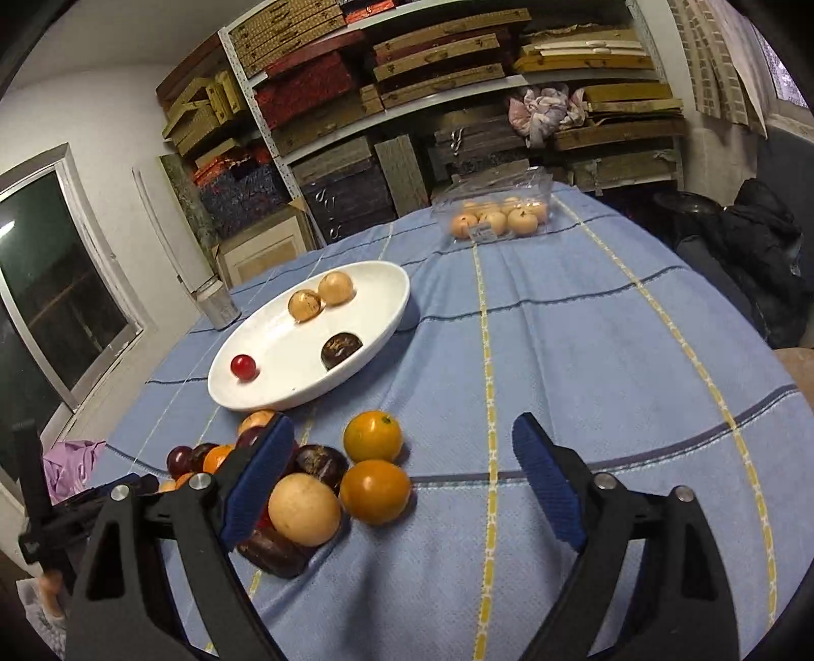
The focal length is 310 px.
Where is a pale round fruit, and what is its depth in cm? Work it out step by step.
Location: (335, 290)
Edge pixels: (320, 296), (351, 280)
Apparent size = √((351 − 320)² + (296 − 280)²) = 35 px
True size ≈ 4.5 cm
Depth = focal length × true size / apparent size = 310 × 4.5 / 35 = 39.9 cm
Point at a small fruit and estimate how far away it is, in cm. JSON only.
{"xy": [371, 434], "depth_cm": 18.0}
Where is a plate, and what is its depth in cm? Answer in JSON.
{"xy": [284, 347], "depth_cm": 36.8}
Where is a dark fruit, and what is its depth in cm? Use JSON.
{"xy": [179, 455], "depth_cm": 22.0}
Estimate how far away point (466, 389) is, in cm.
22.4
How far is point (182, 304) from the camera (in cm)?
134.7
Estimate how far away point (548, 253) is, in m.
0.334
